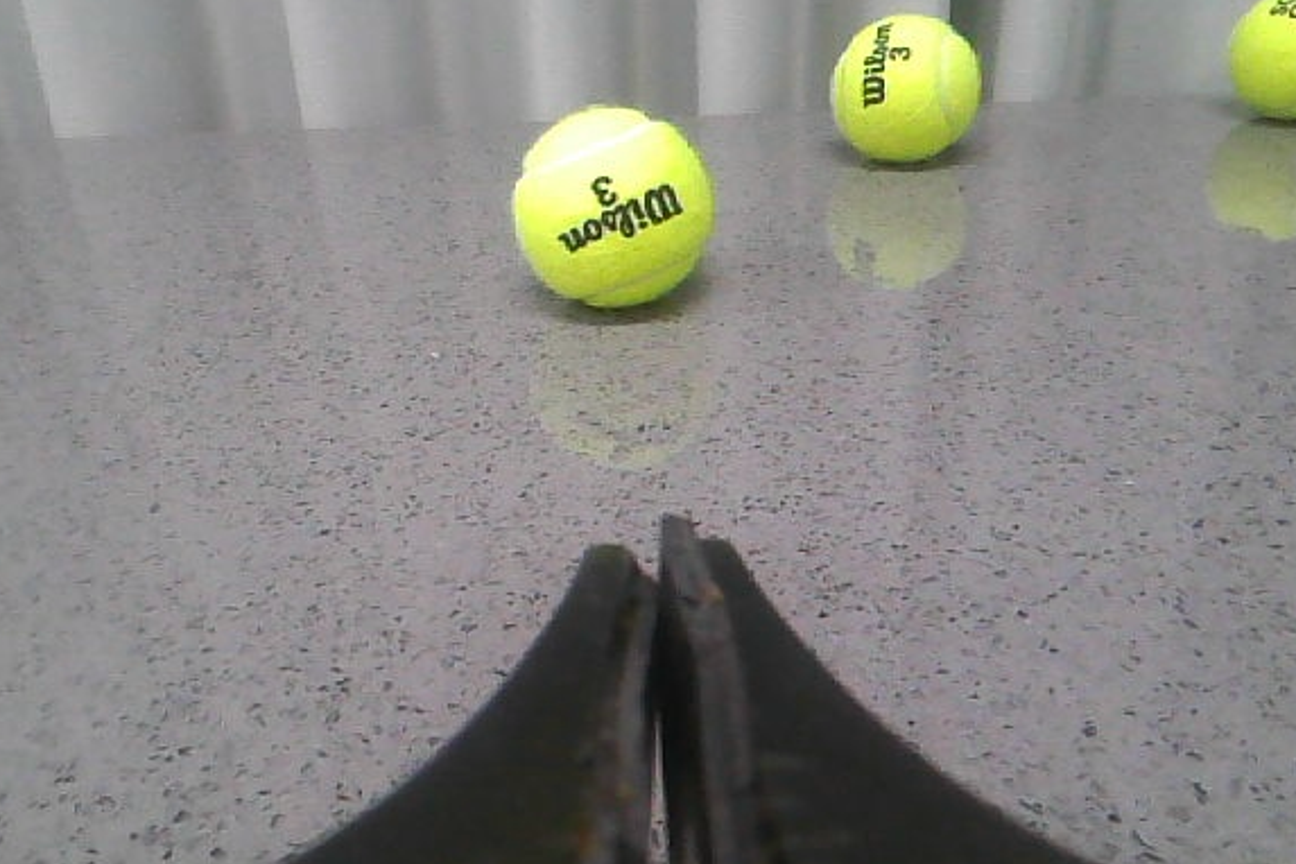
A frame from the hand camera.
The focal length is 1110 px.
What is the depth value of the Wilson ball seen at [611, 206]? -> About 357 mm
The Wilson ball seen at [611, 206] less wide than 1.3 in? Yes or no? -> No
